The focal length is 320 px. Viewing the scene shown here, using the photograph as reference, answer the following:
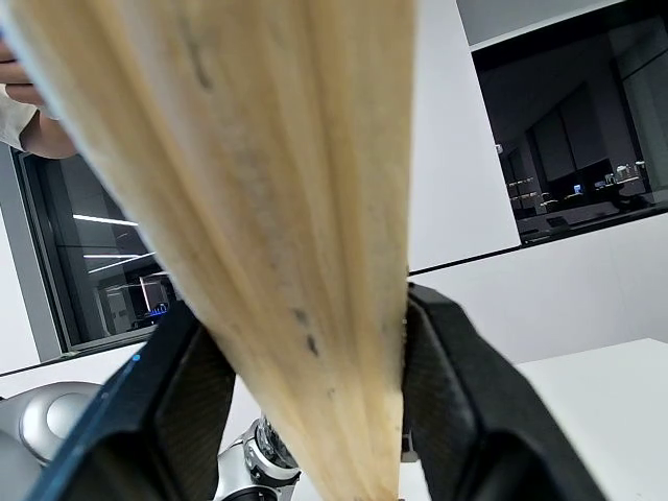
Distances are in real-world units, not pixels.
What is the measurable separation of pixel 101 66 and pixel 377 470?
125 mm

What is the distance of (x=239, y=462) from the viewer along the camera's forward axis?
0.358 meters

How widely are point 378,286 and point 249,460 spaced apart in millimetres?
368

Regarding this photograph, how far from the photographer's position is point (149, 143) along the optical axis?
50 mm

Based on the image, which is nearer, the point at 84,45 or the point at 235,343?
the point at 84,45

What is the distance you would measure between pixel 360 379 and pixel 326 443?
0.030 m

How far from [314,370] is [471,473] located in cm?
3.5

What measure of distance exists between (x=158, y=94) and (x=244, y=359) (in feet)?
0.177

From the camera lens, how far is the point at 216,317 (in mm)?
66

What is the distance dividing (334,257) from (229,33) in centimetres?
3.7

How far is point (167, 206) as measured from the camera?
0.055m

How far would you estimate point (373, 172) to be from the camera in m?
0.054

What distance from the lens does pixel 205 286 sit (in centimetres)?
6.2

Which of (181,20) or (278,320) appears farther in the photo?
(278,320)

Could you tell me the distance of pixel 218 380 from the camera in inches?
2.89

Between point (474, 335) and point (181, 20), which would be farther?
point (474, 335)

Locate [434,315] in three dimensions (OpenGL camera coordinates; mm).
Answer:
(24, -10, -69)

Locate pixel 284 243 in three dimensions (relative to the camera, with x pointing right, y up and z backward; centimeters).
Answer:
(-0.7, 0.5, -5.8)

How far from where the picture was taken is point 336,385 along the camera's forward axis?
77 millimetres

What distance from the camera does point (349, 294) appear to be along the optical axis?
0.063 m

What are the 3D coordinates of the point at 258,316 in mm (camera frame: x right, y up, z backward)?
(-14, -10, -65)
